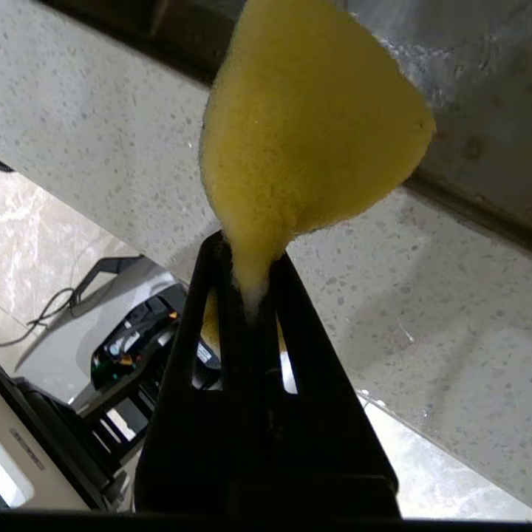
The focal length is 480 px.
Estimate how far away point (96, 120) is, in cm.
27.9
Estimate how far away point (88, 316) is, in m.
1.094
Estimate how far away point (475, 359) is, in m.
0.223
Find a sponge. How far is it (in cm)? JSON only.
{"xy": [304, 140], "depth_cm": 10.3}
